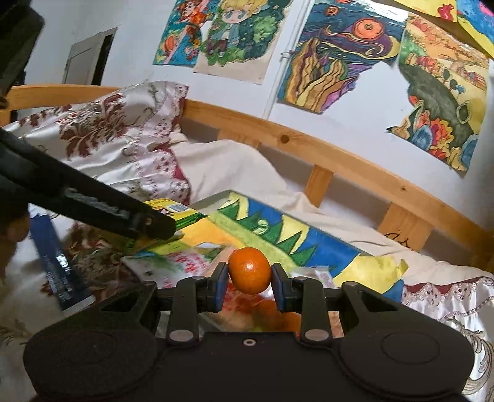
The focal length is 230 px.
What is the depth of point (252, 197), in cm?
47.2
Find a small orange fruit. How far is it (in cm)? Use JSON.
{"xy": [249, 270], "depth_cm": 13.6}
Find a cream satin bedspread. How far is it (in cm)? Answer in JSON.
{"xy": [216, 166], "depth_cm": 48.6}
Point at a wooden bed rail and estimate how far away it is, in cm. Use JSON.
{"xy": [416, 212], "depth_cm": 39.6}
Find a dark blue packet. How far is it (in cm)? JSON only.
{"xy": [67, 285], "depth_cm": 19.4}
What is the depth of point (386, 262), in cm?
32.7
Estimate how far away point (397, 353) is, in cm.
4.1
